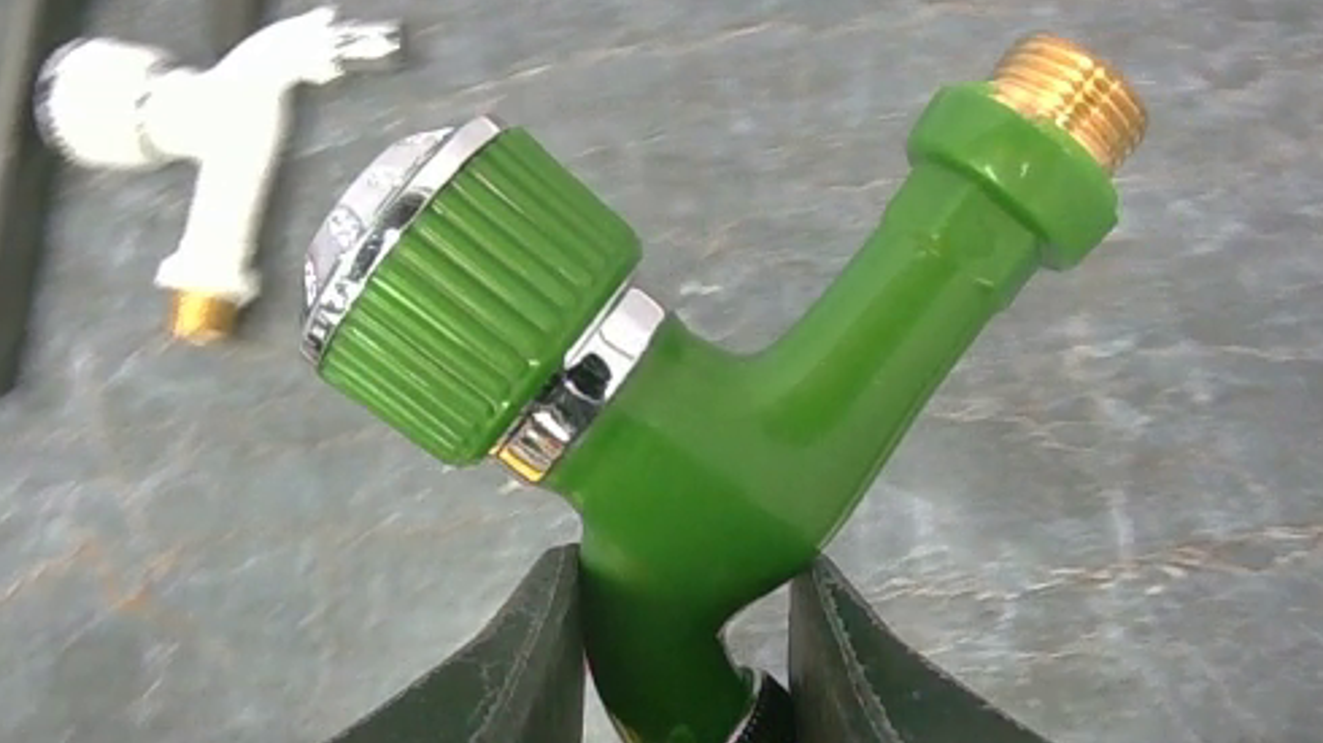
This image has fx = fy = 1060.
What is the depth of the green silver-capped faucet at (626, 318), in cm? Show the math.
Physical span ≈ 7.2 cm
Opposite edges: (352, 189), (894, 444)
Span in pixels = √((894 − 352)² + (444 − 189)²) = 599 px
Distance from the camera = focal length × physical span ÷ span in pixels = 1060 × 7.2 ÷ 599 = 12.7 cm
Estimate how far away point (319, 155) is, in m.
0.345
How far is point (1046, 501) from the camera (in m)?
0.289
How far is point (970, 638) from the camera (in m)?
0.286
